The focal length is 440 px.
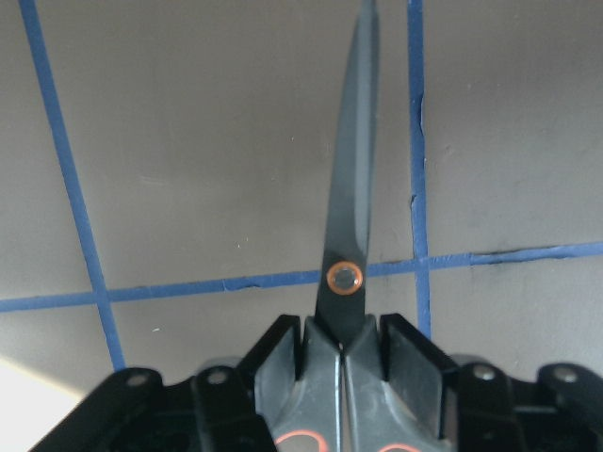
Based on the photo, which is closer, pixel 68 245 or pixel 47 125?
pixel 47 125

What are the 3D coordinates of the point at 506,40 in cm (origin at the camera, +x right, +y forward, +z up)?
(12.5, 27.8, 11.7)

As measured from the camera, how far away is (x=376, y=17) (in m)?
0.256

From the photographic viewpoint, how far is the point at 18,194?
11.79 inches

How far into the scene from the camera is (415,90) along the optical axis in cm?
28.5

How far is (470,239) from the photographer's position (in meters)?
0.315

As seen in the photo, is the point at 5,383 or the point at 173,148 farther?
the point at 5,383

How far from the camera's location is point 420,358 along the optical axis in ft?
0.384

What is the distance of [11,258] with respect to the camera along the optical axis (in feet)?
1.026

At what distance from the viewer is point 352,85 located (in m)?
0.132

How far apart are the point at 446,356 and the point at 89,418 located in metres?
0.084

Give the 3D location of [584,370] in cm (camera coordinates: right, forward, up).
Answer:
(6.6, 10.4, -3.5)

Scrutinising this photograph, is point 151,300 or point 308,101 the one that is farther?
point 151,300

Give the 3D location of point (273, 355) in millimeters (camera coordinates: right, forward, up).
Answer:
(-10, 120, -36)

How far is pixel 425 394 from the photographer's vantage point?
0.115 m

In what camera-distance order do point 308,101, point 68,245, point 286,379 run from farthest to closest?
point 68,245 → point 308,101 → point 286,379

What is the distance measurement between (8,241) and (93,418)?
27.8 centimetres

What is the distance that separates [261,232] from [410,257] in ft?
0.356

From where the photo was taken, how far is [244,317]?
1.079 feet

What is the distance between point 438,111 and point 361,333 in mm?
198

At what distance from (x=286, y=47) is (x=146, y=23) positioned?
0.087 m

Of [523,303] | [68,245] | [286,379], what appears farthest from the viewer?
[523,303]

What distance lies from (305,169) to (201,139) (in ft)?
0.236
